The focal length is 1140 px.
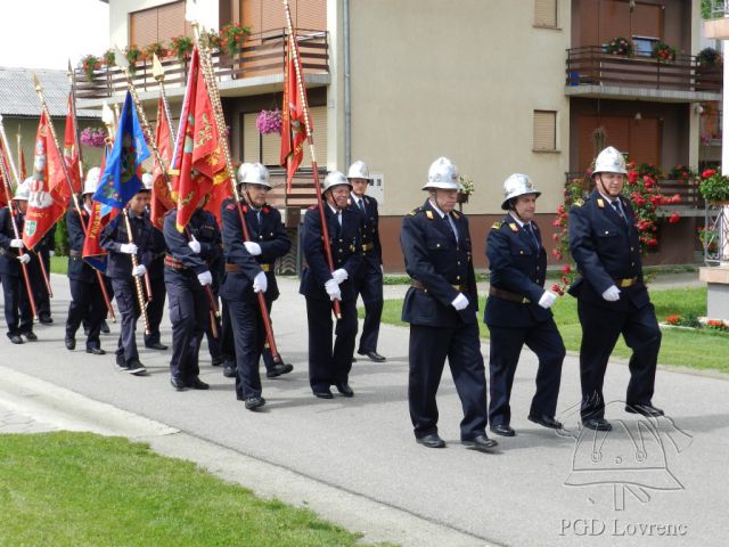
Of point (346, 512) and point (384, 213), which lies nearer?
point (346, 512)

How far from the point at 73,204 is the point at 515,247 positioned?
26.7ft

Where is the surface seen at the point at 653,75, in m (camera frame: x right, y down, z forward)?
(7.64, -5.23, 30.16)

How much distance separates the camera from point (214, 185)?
10961mm

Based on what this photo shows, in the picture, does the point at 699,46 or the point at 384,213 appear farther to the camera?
the point at 699,46

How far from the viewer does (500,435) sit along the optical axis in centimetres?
836

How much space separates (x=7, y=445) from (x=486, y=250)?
3.72 meters

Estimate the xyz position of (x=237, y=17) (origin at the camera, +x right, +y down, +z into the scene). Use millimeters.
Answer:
(-3198, -6439, 28703)

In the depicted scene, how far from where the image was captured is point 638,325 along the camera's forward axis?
335 inches

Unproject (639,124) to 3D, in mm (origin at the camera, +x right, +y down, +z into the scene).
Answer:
(7465, -4034, 30938)

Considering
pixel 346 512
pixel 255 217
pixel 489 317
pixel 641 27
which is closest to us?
pixel 346 512

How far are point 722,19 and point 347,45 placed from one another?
1169cm

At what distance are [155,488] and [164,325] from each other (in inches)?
378

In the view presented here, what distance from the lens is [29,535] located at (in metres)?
5.63

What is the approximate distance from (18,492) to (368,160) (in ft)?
65.6

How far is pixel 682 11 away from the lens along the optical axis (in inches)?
1243

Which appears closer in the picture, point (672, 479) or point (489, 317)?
point (672, 479)

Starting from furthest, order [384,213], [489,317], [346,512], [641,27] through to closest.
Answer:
[641,27] > [384,213] > [489,317] > [346,512]

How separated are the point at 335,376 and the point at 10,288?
20.4ft

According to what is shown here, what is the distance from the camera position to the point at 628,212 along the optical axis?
8547mm

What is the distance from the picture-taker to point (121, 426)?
9.18 m

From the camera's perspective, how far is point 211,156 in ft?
35.7

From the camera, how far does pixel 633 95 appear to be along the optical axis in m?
29.3
